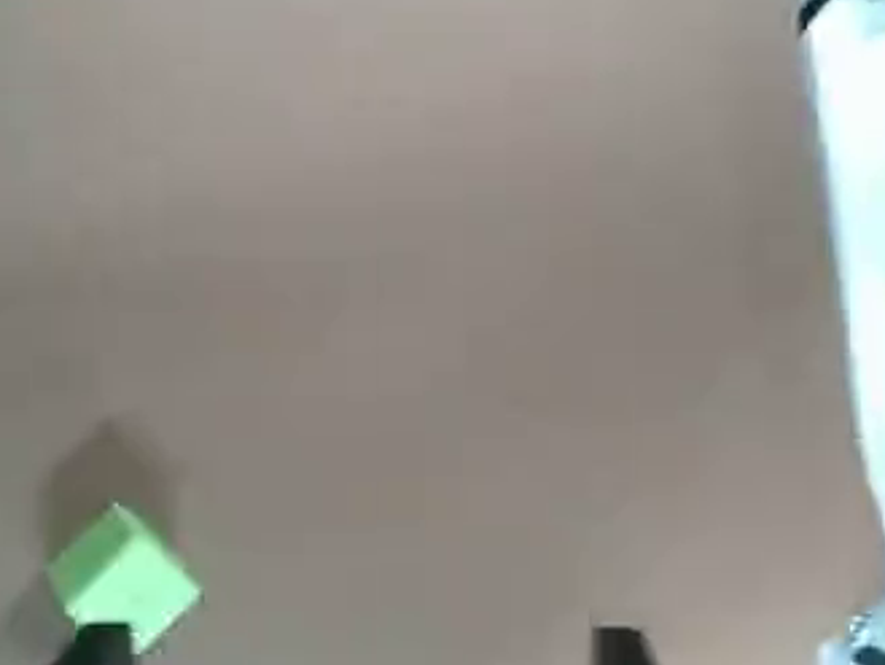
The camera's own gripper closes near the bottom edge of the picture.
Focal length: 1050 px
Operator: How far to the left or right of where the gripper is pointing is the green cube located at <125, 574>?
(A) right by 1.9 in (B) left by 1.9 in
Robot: (B) left by 1.9 in
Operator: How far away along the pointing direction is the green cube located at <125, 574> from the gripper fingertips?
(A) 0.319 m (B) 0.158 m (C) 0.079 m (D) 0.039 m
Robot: (D) 0.039 m
